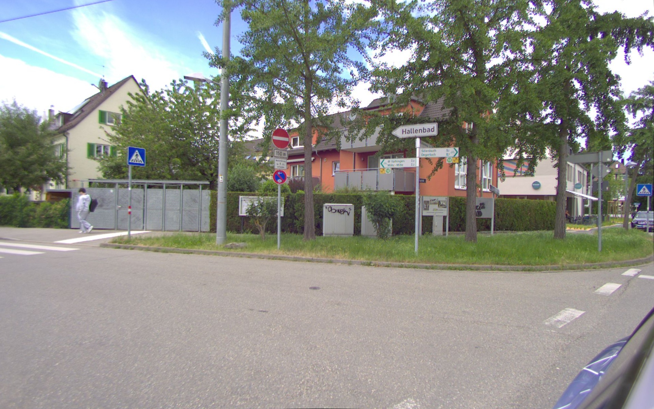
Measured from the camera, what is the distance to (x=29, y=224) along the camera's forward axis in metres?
16.4

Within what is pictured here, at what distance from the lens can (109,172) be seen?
19.7 metres

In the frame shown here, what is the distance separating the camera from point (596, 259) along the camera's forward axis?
924cm

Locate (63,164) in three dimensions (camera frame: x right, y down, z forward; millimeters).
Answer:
(-19104, -2534, 24957)

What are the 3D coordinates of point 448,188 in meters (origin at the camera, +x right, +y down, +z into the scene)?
(7.41, -0.68, 19.90)

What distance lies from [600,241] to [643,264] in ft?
7.65

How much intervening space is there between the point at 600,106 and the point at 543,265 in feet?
25.2

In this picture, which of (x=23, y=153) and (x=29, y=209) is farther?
(x=23, y=153)

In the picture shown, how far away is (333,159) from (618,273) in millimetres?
21681

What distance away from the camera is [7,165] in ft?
70.7

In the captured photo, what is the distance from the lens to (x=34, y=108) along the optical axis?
2315 cm

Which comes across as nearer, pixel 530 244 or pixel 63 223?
pixel 530 244

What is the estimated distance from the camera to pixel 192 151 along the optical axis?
19.6 meters

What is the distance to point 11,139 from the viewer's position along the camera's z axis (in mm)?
22714

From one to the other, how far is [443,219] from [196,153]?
14.4 meters

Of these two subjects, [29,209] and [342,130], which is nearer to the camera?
[342,130]

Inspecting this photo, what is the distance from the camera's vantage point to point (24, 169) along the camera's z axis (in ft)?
81.7

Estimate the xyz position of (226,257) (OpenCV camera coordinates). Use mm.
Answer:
(-2613, 1485, 9146)

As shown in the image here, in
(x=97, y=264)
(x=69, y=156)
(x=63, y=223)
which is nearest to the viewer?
(x=97, y=264)

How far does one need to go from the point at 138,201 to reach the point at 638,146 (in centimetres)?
2556

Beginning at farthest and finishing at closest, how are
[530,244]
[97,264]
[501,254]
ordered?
[530,244] → [501,254] → [97,264]

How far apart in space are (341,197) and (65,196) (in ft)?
50.8

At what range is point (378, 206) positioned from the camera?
36.4ft
